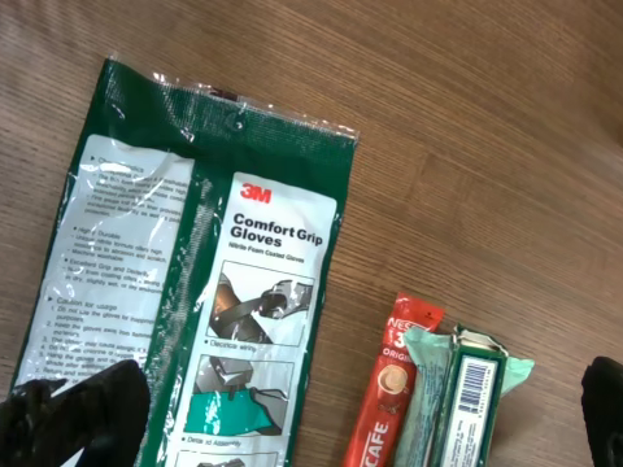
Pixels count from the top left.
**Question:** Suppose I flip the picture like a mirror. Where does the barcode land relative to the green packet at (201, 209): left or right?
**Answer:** left

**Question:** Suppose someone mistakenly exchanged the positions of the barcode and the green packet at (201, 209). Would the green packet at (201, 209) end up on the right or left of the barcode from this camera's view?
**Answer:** right

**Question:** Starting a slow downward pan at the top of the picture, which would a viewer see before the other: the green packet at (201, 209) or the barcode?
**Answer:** the green packet

